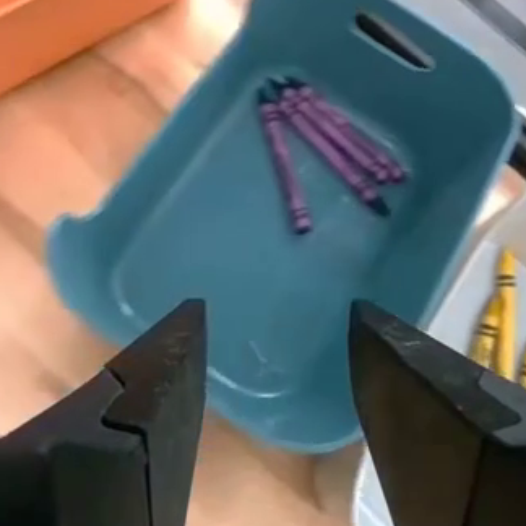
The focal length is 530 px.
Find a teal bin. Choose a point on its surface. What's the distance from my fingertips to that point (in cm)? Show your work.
Where the fingertips would meet: at (290, 331), depth ~ 10.9 cm
Teal bin: at (185, 236), depth ~ 28.3 cm
Ahead = object depth - fingertip depth = 28.3 - 10.9 = 17.4 cm
Right of the fingertips ~ -3.9 cm
Down from the fingertips ~ -2.1 cm
Distance = sqrt(ahead**2 + right**2 + down**2) = sqrt(17.4**2 + (-3.9)**2 + (-2.1)**2) = 18.0 cm
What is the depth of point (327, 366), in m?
0.261
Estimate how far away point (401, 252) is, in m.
0.274
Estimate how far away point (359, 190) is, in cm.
30.2
